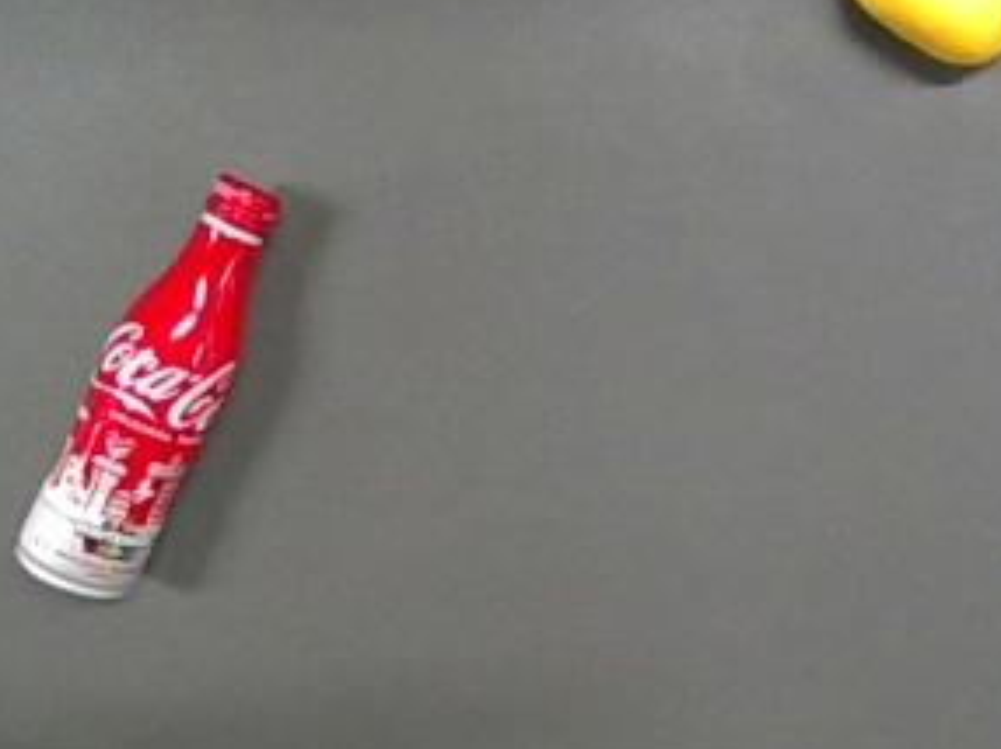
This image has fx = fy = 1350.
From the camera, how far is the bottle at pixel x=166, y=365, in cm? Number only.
55
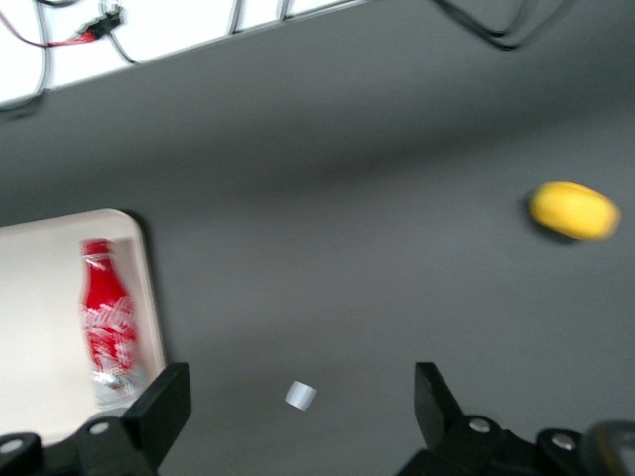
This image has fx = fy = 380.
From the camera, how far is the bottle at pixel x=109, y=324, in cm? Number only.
43
